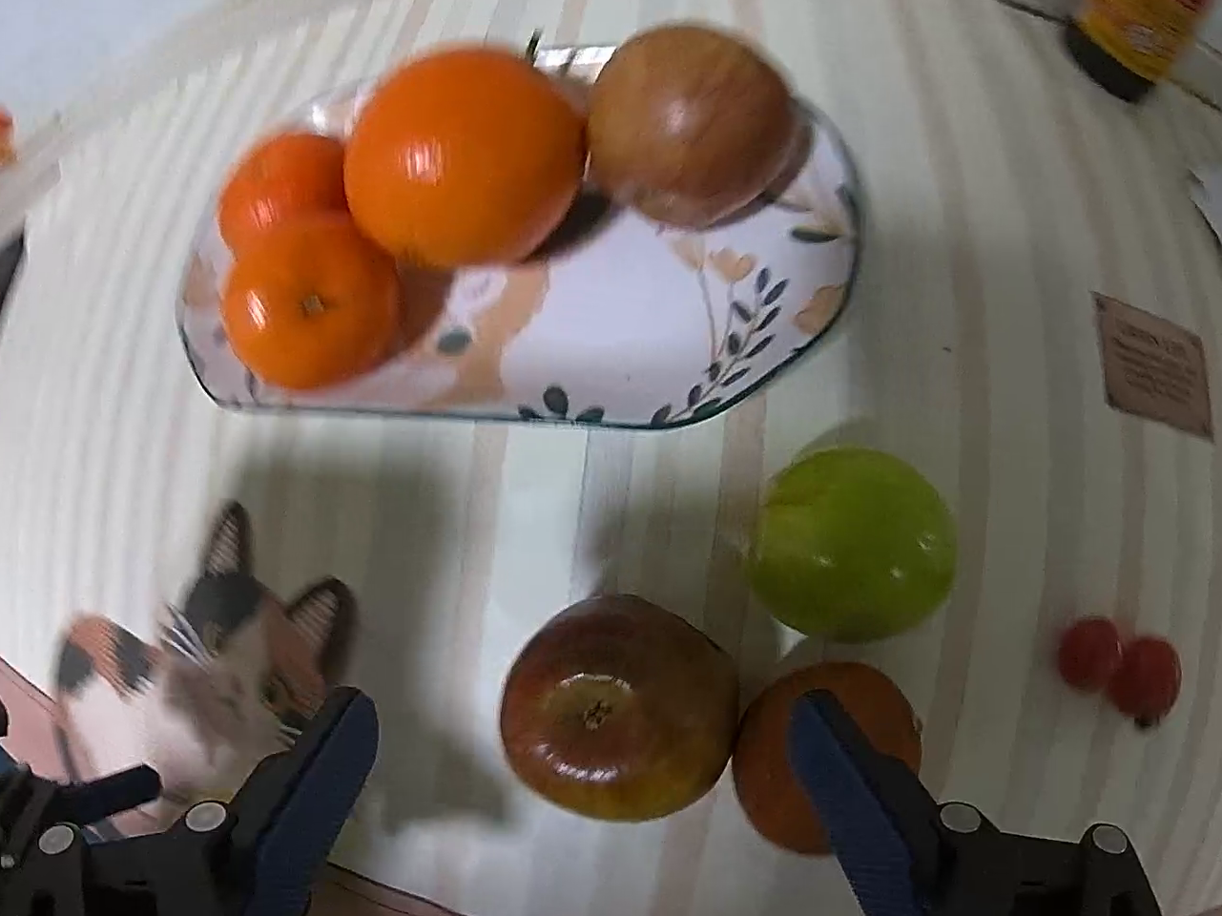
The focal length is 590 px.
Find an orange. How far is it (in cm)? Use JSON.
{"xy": [766, 760], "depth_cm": 13.7}
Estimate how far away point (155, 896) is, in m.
0.051
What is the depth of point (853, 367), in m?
0.175
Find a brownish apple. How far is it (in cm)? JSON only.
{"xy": [620, 708], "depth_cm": 13.3}
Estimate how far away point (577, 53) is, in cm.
17.3
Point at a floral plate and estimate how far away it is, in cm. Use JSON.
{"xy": [643, 346], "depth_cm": 18.1}
